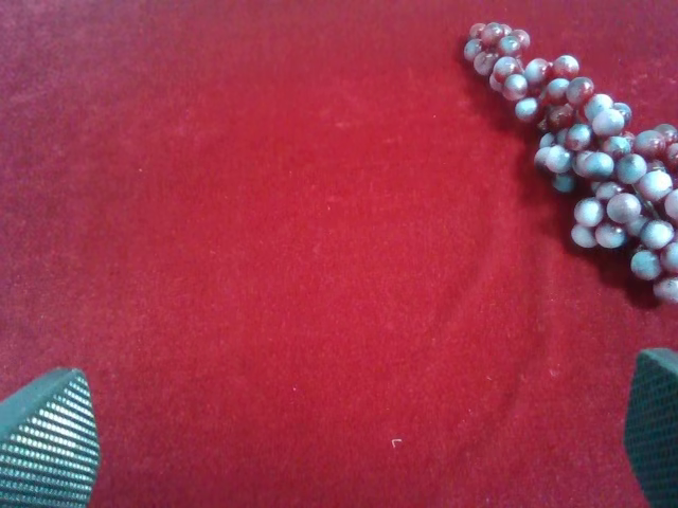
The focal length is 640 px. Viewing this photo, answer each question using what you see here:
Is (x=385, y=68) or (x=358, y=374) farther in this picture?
(x=385, y=68)

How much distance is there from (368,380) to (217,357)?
0.092 m

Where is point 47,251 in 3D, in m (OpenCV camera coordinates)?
(-0.197, -0.003, 0.436)

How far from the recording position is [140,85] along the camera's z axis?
0.524 m

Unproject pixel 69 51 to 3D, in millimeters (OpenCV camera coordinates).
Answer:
(-229, -172, 549)

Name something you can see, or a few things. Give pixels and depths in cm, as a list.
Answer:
- grapes (593, 148): 42.3 cm

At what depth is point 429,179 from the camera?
1.522ft

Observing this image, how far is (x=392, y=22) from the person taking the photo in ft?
1.843

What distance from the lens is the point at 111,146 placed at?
0.487 m

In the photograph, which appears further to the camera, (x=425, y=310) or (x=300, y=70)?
(x=300, y=70)

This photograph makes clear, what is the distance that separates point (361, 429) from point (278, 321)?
0.280 feet

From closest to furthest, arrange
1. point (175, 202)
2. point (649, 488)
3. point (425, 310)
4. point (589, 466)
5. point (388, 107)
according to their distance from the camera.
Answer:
point (649, 488) → point (589, 466) → point (425, 310) → point (175, 202) → point (388, 107)

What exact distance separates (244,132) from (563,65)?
23.6cm

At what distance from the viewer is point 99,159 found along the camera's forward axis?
18.92 inches

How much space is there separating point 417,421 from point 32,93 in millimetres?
398

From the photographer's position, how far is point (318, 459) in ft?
1.161

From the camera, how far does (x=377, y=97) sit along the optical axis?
1.677 ft

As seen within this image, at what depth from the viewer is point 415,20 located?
0.563 metres
